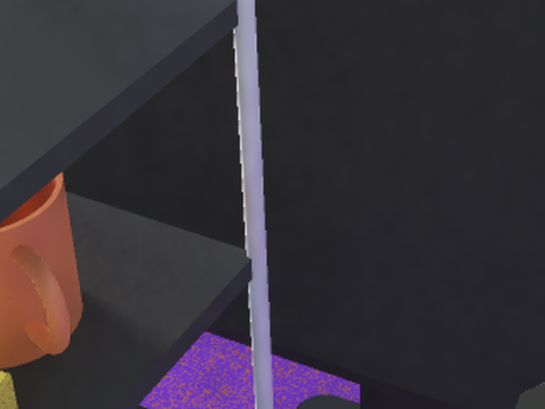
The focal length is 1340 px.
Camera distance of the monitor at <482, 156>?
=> 0.793m
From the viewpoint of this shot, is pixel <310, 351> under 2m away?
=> yes
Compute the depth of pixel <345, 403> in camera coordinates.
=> 1.098m
